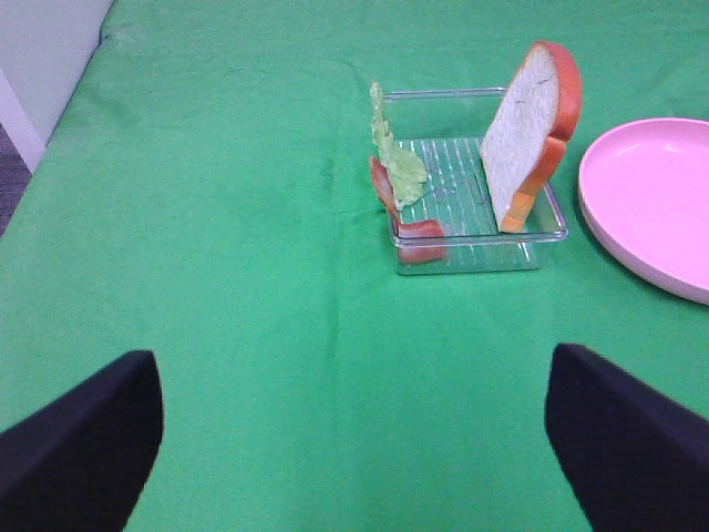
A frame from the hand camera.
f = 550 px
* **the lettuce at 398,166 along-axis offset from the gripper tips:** 40 cm
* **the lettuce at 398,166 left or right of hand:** right
